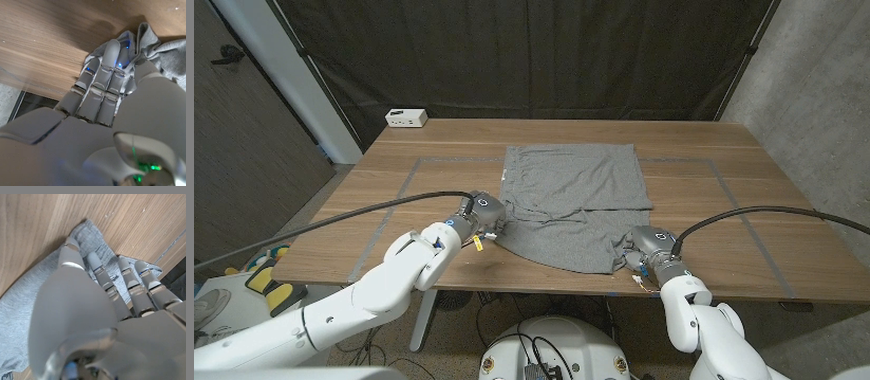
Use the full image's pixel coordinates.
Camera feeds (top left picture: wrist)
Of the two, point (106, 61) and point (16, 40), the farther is point (16, 40).
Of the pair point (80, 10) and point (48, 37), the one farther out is point (48, 37).
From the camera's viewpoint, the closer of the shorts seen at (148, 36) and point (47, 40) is the shorts seen at (148, 36).
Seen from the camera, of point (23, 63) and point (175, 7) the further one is point (23, 63).
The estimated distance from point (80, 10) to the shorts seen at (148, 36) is 7.2 cm.
